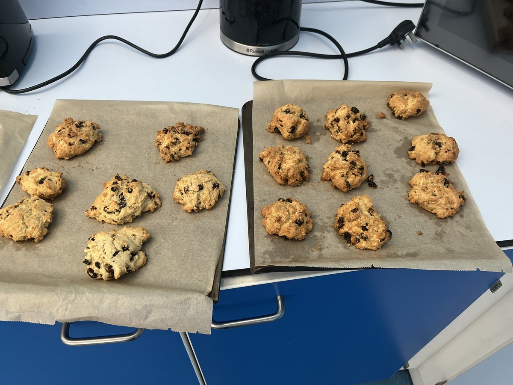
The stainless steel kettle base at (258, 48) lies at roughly 94.7 centimeters from the camera.
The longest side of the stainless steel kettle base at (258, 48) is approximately 14.0 centimeters.
